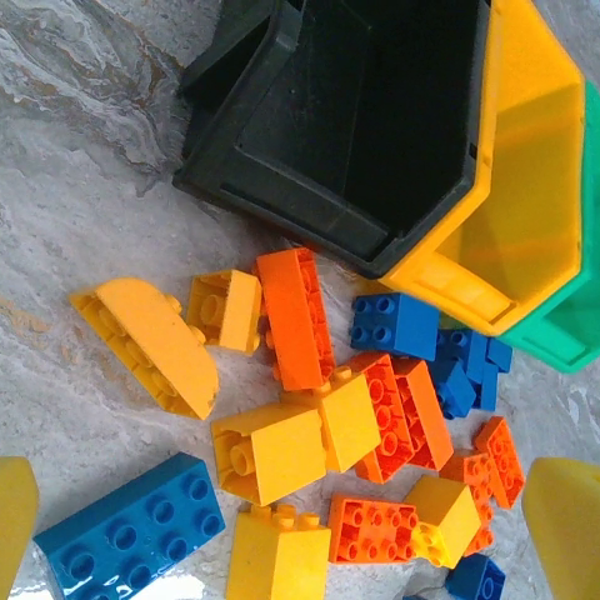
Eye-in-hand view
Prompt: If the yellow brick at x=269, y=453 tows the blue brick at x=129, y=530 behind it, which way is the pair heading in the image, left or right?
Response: right

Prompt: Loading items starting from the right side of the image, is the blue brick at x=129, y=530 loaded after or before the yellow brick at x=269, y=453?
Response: after

